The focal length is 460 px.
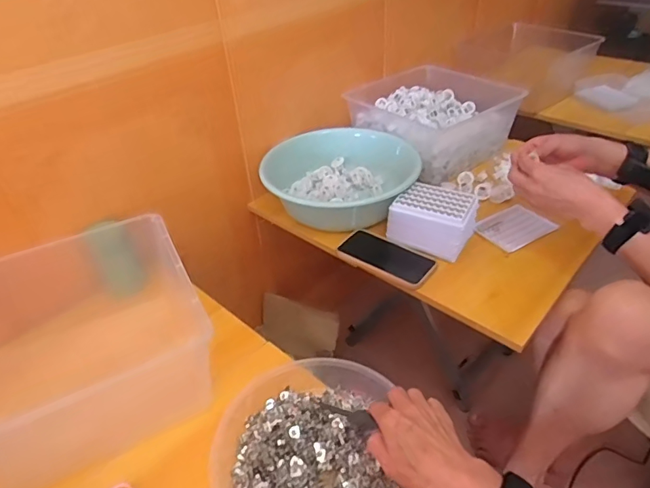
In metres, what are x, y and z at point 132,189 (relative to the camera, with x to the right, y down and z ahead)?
(-0.317, -0.089, 0.774)

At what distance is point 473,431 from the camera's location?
1.059 m

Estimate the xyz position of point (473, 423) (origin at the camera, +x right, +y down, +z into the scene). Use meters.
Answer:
(0.342, 0.412, 1.057)

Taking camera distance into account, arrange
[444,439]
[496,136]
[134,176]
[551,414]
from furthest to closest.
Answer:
[496,136], [134,176], [551,414], [444,439]

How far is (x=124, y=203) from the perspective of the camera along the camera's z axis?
2.525 ft

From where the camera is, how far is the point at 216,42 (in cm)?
77.8

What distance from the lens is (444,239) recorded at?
2.447 ft

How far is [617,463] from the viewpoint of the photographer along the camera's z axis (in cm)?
97.1

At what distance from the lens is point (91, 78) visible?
669 mm

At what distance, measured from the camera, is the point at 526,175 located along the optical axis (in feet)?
2.289

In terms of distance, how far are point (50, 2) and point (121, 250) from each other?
339 millimetres

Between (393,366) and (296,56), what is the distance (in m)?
0.801

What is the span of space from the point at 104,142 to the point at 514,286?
0.678 meters

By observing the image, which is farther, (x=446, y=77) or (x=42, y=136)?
(x=446, y=77)

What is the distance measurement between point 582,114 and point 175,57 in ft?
3.307

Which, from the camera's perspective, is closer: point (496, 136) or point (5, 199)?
point (5, 199)

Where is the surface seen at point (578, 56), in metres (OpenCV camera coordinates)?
(0.649, -0.480, 1.176)

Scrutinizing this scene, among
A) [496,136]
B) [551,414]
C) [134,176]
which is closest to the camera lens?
[551,414]

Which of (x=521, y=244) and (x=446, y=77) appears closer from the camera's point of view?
(x=521, y=244)

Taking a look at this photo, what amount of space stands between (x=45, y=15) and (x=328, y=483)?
0.660 meters

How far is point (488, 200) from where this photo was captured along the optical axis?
3.023ft

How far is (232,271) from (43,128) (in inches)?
19.00

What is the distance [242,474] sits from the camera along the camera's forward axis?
51.1cm
